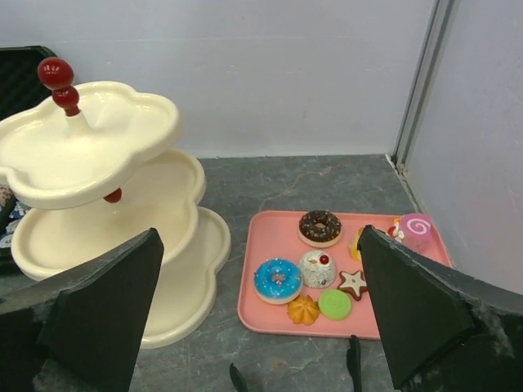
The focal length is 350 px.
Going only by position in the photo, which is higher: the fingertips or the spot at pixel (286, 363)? the fingertips
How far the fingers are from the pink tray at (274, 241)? 42.4 centimetres
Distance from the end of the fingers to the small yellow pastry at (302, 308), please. 34.7 centimetres
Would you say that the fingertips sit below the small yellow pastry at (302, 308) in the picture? no
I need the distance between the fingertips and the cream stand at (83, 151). 27.8 centimetres
